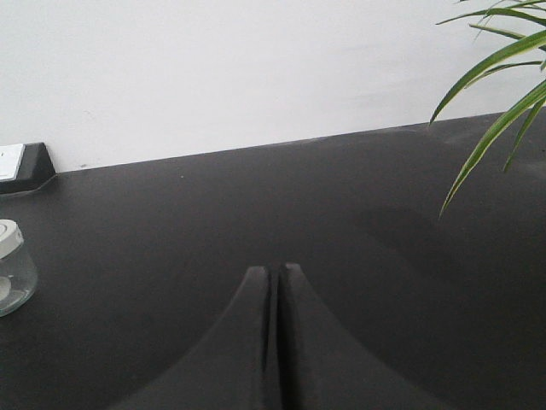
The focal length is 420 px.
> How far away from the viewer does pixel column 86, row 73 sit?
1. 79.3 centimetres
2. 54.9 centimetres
1
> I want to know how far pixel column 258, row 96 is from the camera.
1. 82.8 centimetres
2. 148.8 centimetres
1
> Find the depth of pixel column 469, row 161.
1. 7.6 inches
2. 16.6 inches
2
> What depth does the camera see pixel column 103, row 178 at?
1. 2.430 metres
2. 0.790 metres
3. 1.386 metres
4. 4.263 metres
2
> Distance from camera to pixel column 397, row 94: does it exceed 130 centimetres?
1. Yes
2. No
2
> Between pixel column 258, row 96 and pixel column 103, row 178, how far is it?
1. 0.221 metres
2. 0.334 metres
2
